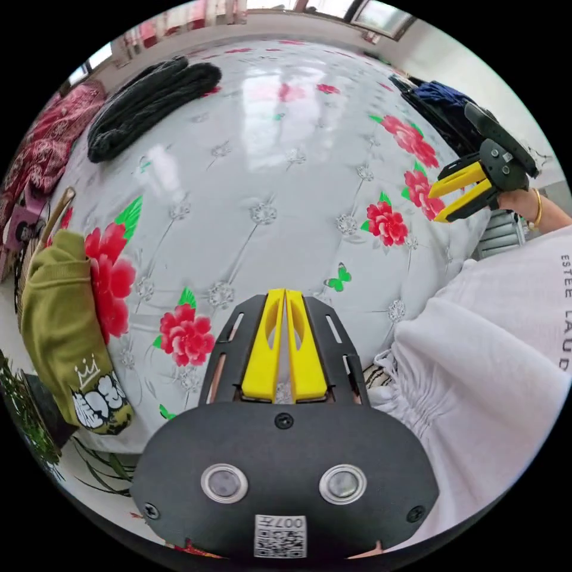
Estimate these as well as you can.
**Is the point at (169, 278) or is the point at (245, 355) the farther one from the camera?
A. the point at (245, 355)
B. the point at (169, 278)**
B. the point at (169, 278)

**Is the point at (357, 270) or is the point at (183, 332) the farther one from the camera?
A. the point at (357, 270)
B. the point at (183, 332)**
A. the point at (357, 270)

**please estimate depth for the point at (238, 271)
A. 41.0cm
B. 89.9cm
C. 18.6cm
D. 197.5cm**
C. 18.6cm

